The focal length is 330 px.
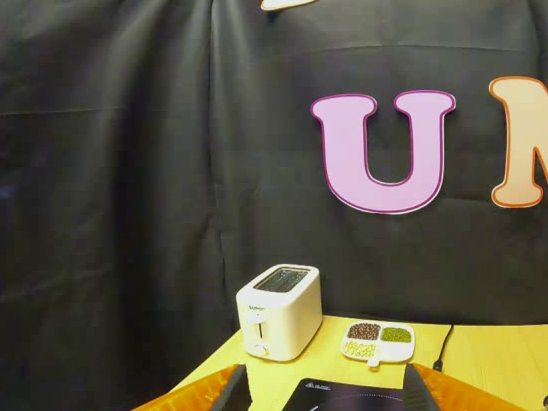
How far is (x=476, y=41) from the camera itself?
47.7cm

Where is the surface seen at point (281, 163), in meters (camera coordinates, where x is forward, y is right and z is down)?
(0.724, 0.015, -0.109)

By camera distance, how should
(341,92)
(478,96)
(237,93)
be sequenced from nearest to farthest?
(478,96) < (341,92) < (237,93)

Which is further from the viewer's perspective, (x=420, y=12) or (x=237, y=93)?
(x=237, y=93)

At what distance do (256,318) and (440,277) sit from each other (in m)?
0.402

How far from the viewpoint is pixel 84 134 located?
0.537 m

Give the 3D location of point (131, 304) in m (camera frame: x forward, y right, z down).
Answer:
(0.621, -0.322, 0.234)

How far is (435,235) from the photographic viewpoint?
594mm

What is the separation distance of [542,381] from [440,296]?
324mm

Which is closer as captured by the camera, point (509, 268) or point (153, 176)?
point (509, 268)

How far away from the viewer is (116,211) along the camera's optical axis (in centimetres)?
60.7

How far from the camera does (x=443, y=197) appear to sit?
0.574 metres

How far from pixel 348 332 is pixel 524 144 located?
578 mm

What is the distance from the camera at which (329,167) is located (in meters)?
0.673

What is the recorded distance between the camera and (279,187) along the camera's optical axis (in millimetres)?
733

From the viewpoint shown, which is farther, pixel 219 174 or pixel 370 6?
pixel 219 174

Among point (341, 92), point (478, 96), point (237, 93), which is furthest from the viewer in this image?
point (237, 93)

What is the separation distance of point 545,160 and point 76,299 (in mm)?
962

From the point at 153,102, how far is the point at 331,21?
1.474 feet

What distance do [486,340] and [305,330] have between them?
399mm

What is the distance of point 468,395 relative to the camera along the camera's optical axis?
8.7 cm

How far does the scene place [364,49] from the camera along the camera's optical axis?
58.7cm

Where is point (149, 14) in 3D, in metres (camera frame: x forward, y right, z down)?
(0.617, -0.335, -0.540)
